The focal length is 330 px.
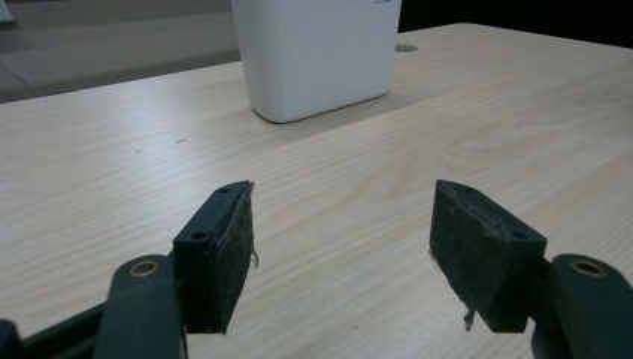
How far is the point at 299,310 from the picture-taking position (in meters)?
0.141

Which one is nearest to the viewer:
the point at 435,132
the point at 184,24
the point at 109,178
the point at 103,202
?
the point at 103,202

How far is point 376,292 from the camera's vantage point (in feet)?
0.486

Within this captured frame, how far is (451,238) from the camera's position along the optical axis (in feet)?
0.289

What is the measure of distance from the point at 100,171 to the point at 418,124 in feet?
0.843

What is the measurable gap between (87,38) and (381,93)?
1.418m

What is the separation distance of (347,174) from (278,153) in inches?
2.34

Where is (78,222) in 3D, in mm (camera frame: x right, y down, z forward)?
(-142, 25, 191)

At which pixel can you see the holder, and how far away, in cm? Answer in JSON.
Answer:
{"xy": [317, 51], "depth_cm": 26.5}

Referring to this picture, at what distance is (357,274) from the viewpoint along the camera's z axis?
15.6 cm

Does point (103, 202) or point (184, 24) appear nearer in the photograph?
point (103, 202)

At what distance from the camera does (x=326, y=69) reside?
278mm

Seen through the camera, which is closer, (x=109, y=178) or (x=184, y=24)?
(x=109, y=178)

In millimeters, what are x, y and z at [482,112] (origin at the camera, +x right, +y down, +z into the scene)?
(157, -63, 304)

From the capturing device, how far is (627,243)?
0.169 meters

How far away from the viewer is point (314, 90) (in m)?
0.284

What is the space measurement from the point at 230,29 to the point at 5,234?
60.33 inches

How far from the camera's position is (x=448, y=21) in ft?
4.333
